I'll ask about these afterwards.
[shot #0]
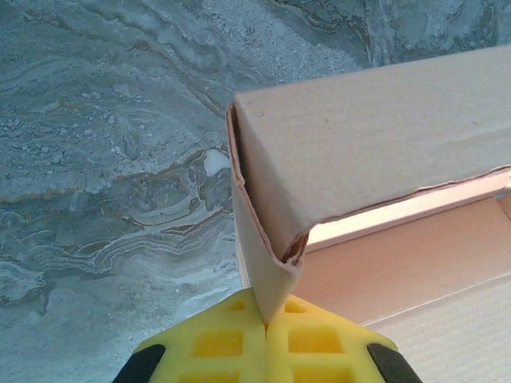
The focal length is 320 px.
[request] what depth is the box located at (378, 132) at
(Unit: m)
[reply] 0.07
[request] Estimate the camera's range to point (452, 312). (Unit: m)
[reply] 0.15
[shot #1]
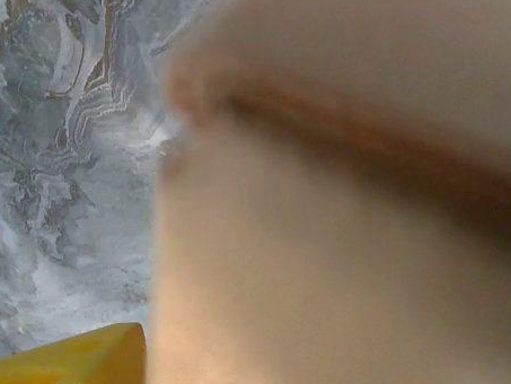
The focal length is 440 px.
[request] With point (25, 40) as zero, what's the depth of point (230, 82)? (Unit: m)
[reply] -0.03
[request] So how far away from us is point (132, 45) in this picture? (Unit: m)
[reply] 0.15
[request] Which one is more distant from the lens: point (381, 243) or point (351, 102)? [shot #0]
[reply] point (381, 243)
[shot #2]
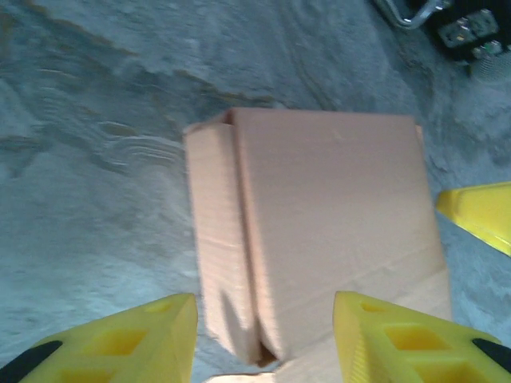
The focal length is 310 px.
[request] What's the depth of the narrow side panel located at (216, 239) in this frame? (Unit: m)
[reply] 0.14
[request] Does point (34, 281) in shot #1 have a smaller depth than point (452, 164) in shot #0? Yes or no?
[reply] no
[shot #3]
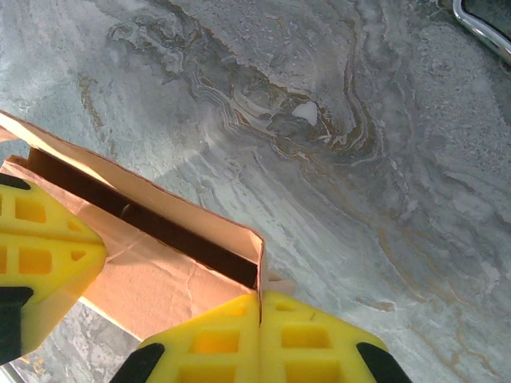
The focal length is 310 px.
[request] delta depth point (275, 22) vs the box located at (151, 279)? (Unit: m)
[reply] 0.15
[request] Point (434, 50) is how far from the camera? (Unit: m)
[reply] 0.24
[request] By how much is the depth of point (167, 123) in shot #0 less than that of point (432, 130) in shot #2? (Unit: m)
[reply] 0.09
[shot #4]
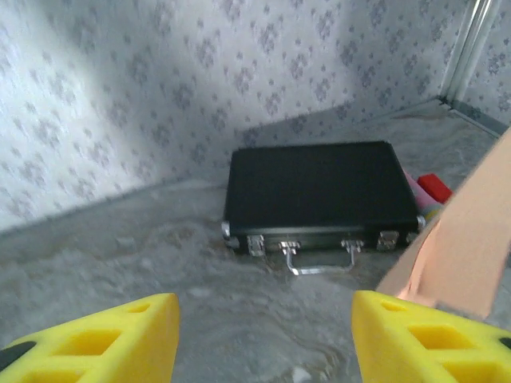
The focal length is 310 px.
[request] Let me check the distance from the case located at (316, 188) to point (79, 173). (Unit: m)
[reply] 0.44
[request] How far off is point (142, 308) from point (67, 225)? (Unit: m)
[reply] 0.61
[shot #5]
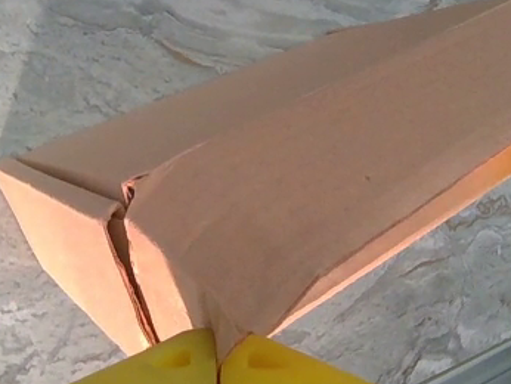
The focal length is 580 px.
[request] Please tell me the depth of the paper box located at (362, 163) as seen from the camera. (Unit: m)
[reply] 0.10
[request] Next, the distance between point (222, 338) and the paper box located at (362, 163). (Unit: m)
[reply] 0.04
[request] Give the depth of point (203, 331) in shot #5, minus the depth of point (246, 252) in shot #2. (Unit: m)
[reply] -0.03
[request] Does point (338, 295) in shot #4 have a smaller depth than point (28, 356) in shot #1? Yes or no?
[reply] no
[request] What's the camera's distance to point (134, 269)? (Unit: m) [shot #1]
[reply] 0.27
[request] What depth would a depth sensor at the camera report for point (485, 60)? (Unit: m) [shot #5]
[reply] 0.12
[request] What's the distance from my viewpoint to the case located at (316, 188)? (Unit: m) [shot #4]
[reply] 0.50
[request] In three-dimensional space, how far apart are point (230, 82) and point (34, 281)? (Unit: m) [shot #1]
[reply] 0.28
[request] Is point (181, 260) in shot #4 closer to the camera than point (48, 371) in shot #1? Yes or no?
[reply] no
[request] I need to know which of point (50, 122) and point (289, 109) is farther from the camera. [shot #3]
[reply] point (50, 122)
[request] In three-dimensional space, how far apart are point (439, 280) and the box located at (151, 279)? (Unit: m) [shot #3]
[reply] 0.18
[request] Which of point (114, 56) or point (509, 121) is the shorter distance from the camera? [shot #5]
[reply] point (509, 121)
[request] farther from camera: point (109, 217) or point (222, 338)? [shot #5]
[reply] point (109, 217)
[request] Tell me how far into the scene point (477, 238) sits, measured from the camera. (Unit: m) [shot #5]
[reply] 0.34
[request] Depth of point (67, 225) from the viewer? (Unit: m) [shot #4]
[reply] 0.59
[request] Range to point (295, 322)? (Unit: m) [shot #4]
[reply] 0.42
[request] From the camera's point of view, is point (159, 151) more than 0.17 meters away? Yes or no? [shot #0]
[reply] yes
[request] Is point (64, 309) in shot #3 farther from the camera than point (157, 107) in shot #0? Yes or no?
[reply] no
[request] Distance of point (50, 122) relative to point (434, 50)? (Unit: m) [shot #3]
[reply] 0.34
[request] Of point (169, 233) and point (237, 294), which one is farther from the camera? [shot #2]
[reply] point (169, 233)
